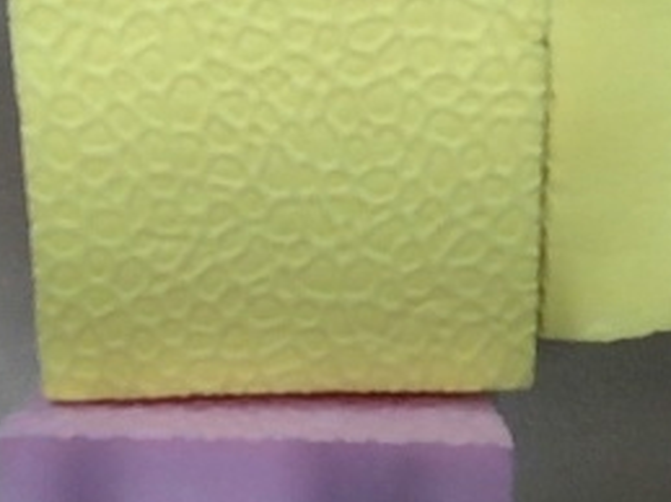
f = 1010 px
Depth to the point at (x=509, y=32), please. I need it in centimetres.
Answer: About 11.1 cm.
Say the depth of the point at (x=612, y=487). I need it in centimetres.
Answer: Approximately 20.1 cm.
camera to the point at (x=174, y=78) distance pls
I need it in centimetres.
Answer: Close to 10.9 cm.
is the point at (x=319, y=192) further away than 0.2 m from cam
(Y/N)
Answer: N
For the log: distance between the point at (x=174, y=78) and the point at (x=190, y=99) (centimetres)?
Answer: I'd say 0.3 cm.
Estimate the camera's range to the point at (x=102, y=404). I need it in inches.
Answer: It's roughly 4.7 in from the lens.
